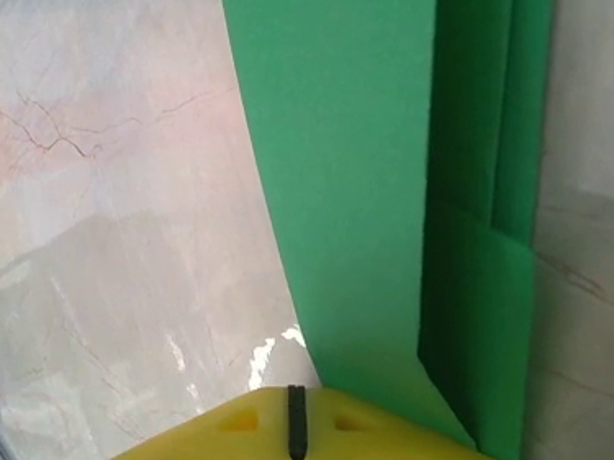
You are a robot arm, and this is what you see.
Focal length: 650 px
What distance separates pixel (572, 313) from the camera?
I'd say 6.2 centimetres.
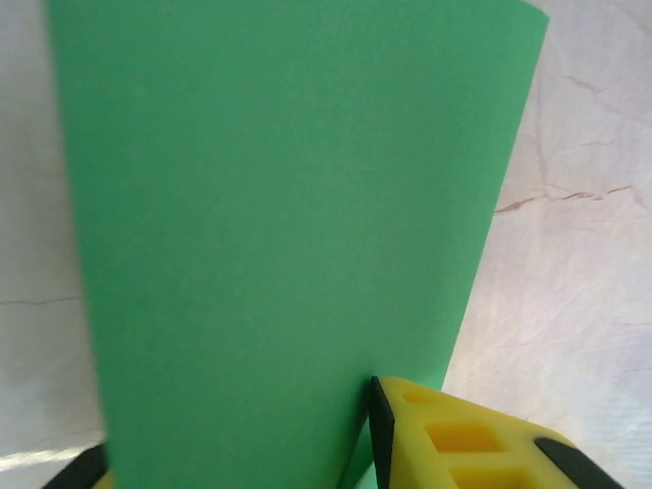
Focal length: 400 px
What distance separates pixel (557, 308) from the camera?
I'd say 12.5 centimetres.
